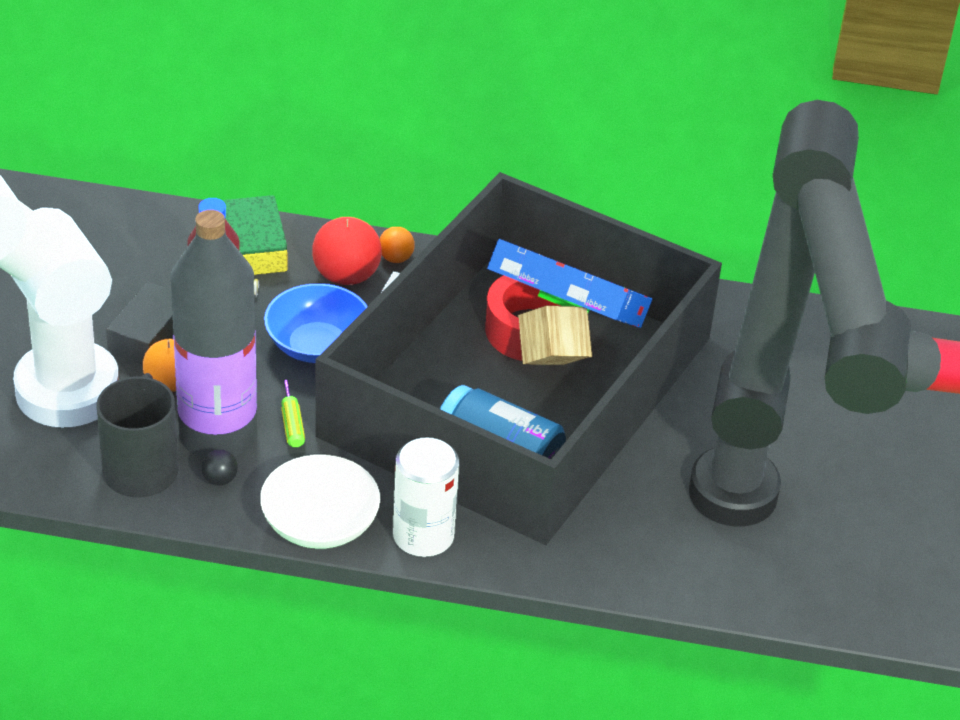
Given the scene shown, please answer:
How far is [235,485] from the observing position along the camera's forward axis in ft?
8.074

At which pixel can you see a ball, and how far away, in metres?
[397, 244], 2.719 metres

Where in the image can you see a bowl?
[320, 501]

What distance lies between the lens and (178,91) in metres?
4.226

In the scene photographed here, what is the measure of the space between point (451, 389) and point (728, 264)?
1.448m

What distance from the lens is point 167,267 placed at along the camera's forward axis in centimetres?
272.2

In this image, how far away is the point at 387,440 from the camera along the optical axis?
2458 millimetres

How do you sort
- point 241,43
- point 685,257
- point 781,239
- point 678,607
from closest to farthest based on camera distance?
1. point 781,239
2. point 678,607
3. point 685,257
4. point 241,43

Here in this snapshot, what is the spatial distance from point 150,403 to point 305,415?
18.9 cm

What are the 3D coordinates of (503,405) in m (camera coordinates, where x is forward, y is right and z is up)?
(2.452, 0.026, -0.050)

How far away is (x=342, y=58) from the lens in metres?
4.332

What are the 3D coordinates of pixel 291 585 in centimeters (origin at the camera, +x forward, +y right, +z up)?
(334.1, -28.2, -33.7)

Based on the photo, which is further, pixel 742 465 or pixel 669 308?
pixel 669 308

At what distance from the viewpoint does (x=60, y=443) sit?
2.494 m

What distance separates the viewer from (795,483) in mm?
2510

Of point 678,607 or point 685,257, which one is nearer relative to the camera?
point 678,607

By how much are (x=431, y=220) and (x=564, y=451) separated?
65.89 inches

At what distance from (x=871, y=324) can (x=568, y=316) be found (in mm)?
521

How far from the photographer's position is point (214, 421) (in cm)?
244.7
